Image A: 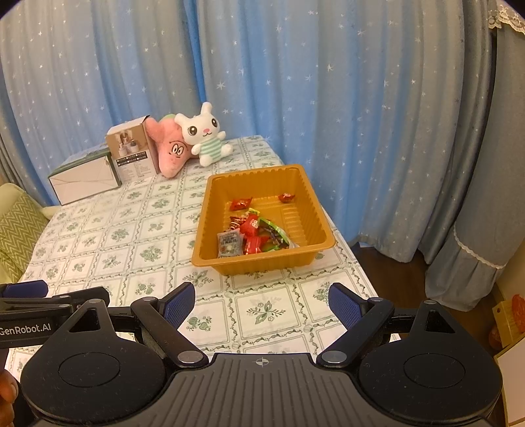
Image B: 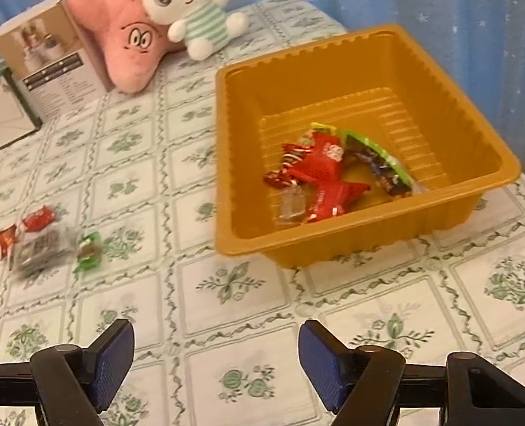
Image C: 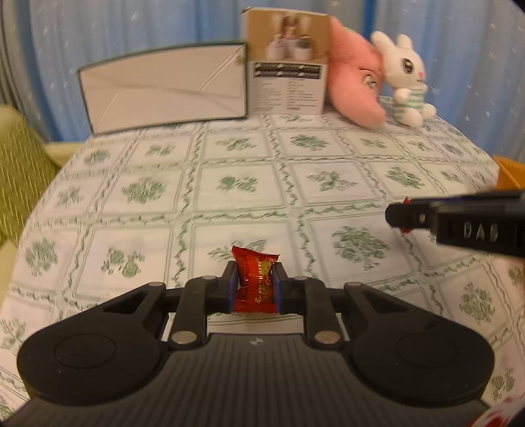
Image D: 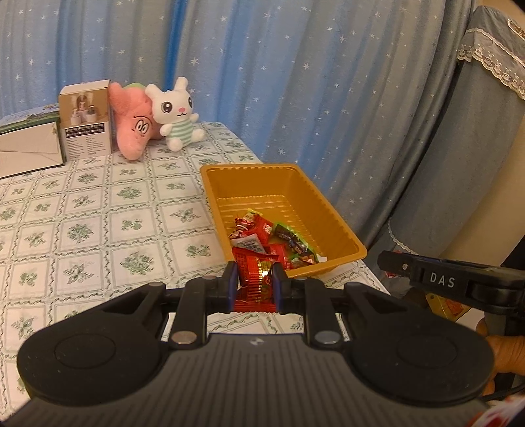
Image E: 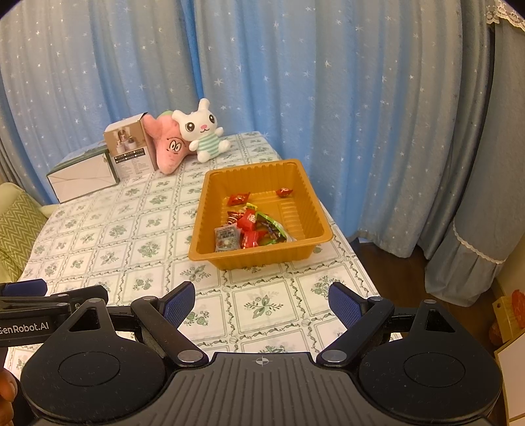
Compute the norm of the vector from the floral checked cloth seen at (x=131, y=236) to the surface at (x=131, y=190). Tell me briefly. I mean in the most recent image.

I'd say 22.5 centimetres.

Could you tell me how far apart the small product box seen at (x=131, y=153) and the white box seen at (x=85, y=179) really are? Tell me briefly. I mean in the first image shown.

Somewhere around 19.2 centimetres.

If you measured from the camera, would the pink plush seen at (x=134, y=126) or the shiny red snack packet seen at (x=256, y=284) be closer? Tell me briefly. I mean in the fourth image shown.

Should be the shiny red snack packet.

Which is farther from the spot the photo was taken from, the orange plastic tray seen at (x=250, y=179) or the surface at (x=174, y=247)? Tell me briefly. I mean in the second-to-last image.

That would be the orange plastic tray seen at (x=250, y=179).

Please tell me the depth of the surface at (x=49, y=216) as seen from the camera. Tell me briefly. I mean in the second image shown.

The surface at (x=49, y=216) sits about 46.0 centimetres away.

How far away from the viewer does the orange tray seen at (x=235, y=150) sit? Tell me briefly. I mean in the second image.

Somewhere near 36.2 centimetres.

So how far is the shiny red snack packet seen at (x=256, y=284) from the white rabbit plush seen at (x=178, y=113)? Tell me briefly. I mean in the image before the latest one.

Around 54.2 centimetres.

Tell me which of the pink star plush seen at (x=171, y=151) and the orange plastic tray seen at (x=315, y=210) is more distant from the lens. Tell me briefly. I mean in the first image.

Looks like the pink star plush.

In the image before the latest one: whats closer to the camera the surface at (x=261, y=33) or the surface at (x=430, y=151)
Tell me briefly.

It's the surface at (x=261, y=33).

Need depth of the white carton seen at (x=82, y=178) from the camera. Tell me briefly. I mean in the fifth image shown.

Estimated at 65.2 centimetres.

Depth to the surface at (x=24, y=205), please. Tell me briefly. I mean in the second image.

That's 50.2 centimetres.

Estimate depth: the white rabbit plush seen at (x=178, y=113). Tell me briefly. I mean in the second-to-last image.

That's 56.2 centimetres.

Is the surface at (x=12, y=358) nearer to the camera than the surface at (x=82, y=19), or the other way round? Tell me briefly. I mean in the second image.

Looks like the surface at (x=12, y=358).

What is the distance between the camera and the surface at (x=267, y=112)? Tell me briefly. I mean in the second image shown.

I'd say 47.8 centimetres.

